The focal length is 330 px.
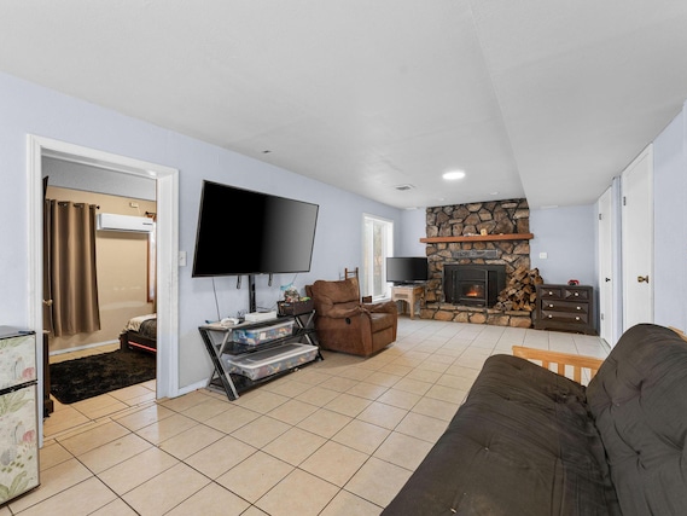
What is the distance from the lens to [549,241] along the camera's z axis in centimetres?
573

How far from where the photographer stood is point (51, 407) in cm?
260

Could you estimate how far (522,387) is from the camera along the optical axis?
5.58 feet

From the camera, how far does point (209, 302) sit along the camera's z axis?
319cm

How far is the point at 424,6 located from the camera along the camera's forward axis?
1391mm

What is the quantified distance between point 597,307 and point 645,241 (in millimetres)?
2944

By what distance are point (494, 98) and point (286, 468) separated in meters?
2.67

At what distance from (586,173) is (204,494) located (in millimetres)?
4240

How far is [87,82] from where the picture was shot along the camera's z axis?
2.11 m

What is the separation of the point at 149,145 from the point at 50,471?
2.27m

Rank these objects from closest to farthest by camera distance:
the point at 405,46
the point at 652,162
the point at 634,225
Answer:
the point at 405,46 → the point at 652,162 → the point at 634,225

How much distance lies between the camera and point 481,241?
6.17 m

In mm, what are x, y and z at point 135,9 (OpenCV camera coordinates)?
(-913, -1098, 1478)

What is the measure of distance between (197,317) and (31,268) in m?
1.23

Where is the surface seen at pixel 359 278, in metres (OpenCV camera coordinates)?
(0.27, 0.34, 5.43)

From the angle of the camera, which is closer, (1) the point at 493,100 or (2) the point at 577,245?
(1) the point at 493,100

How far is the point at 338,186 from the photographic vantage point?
484cm

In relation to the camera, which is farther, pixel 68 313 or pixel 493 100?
pixel 68 313

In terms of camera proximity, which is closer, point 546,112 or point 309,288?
point 546,112

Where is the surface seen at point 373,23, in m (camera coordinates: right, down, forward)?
(0.14, -1.08, 1.50)

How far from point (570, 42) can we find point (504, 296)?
5146 millimetres

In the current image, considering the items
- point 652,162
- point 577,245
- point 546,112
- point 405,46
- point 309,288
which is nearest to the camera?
point 405,46

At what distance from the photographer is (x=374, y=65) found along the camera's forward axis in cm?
184
